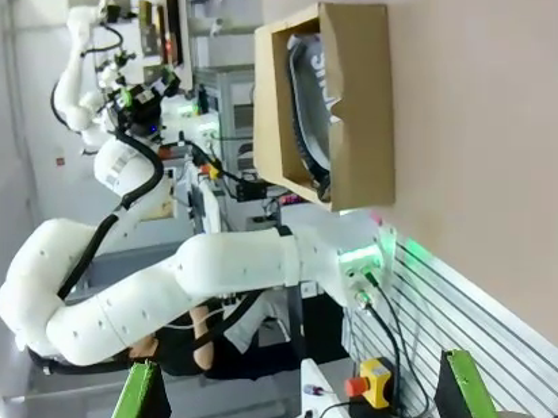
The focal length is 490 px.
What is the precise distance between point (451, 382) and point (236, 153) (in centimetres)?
230.8

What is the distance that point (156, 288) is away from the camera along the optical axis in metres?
0.831

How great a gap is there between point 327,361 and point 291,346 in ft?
1.520

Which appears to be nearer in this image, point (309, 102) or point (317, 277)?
point (309, 102)

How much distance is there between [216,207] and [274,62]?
72.03 inches

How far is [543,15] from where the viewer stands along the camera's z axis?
321 millimetres

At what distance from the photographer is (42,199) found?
5646 mm

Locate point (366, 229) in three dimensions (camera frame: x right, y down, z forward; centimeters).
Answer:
(16.6, 3.8, 92.9)

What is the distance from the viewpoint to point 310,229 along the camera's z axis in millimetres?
923

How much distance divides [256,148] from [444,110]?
456 millimetres

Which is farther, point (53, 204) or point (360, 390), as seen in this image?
point (53, 204)

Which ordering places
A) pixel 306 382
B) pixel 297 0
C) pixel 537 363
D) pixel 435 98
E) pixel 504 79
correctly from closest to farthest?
pixel 504 79, pixel 435 98, pixel 537 363, pixel 297 0, pixel 306 382

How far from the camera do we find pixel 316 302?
7.608ft

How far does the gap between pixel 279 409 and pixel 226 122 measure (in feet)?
7.359

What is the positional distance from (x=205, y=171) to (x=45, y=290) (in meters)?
1.754

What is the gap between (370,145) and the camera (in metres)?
0.564

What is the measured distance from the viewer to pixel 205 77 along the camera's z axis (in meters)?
2.584

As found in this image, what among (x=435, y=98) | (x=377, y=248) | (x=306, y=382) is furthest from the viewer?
(x=306, y=382)

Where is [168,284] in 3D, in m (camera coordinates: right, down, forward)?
(-0.193, 0.131, 0.841)

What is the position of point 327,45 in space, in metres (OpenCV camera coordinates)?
(0.054, -0.183, 0.531)

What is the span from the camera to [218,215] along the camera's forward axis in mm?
2479

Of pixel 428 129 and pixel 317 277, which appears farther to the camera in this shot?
pixel 317 277

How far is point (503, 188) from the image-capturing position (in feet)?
1.335
